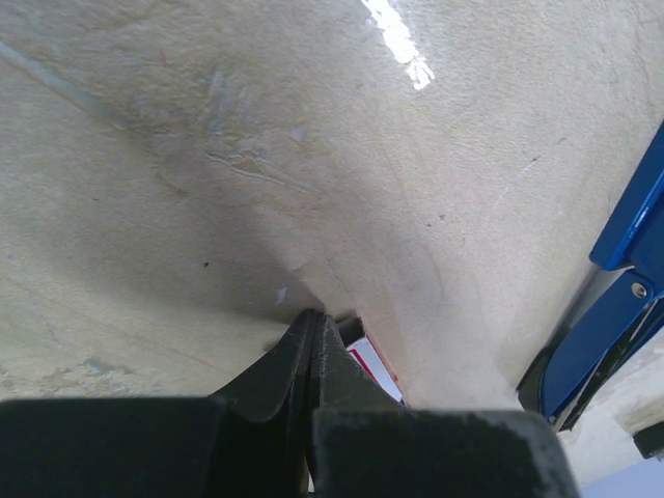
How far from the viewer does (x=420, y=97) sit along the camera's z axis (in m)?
0.099

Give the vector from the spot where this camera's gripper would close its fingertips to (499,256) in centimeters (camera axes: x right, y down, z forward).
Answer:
(7.0, -2.3, 0.6)

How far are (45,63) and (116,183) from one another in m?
0.027

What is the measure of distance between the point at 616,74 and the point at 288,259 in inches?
4.19

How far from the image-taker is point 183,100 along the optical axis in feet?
0.278

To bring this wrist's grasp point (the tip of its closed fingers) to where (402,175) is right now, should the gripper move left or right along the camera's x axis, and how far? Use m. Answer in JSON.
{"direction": "right", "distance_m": 0.026}

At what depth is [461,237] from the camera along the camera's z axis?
0.140m

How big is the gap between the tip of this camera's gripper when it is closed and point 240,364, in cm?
3.8

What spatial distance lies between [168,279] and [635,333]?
0.196m

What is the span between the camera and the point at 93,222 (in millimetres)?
99

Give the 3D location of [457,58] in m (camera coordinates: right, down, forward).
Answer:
(0.028, -0.046, 0.095)

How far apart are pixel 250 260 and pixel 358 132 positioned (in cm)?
5.0

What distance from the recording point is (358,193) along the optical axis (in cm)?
11.5

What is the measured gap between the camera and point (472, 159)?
11.7 cm

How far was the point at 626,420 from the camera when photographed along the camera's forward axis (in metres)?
0.419

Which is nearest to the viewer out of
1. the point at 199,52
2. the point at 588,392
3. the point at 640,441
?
the point at 199,52

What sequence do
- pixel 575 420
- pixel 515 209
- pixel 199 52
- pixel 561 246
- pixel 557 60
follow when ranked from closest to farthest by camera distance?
pixel 199 52
pixel 557 60
pixel 515 209
pixel 561 246
pixel 575 420

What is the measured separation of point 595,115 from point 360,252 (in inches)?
3.18

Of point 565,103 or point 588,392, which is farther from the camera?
point 588,392

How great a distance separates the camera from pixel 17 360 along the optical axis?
12.4 cm

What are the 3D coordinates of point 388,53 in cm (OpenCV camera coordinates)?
(1.1, -4.4, 8.9)

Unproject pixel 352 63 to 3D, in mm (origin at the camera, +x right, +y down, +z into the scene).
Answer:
(3, -42, 89)

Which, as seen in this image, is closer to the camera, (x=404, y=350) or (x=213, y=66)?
(x=213, y=66)

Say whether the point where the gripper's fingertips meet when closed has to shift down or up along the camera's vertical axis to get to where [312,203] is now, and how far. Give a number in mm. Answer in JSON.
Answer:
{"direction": "up", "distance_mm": 38}

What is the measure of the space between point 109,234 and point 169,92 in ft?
0.137

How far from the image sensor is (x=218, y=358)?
15.2 centimetres

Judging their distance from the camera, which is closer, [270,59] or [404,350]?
[270,59]
